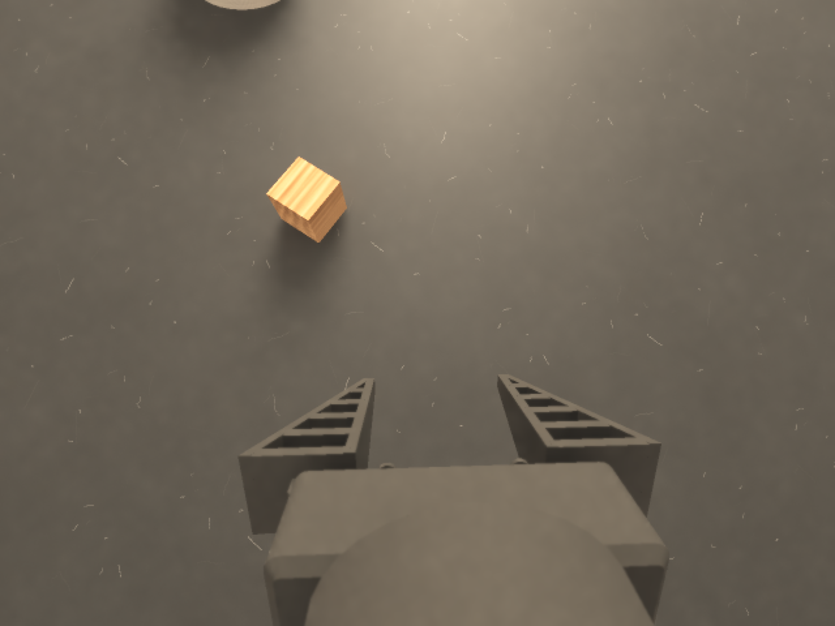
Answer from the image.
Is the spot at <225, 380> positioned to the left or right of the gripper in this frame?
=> left
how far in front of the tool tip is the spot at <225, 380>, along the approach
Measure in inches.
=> about 3.4 inches
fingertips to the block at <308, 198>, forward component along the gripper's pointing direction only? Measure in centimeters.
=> about 12.1 centimeters
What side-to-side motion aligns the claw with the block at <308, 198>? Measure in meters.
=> 0.075 meters left
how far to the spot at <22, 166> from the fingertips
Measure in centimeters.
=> about 35.0 centimeters
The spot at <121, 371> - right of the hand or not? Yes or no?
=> no
